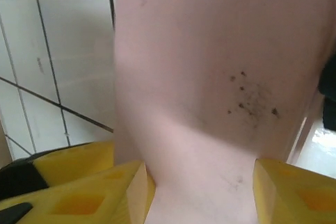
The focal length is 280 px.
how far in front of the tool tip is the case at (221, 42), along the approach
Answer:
Estimated 18 millimetres.
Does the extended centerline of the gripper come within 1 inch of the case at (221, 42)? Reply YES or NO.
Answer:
NO
